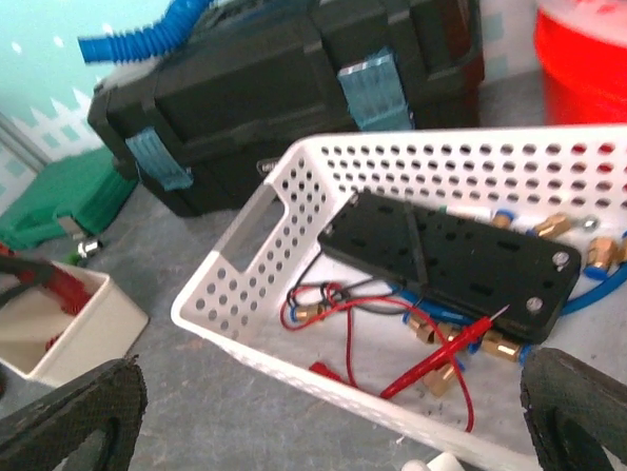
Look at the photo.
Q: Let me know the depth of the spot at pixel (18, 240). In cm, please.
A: Roughly 68.4 centimetres.
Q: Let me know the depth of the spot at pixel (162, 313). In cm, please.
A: Roughly 44.2 centimetres.
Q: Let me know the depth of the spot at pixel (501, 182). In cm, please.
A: Roughly 31.2 centimetres.
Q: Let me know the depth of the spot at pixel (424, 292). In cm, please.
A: Roughly 29.3 centimetres.
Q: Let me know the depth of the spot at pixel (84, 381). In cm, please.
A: Roughly 7.8 centimetres.
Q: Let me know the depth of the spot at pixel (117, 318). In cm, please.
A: Roughly 40.3 centimetres.
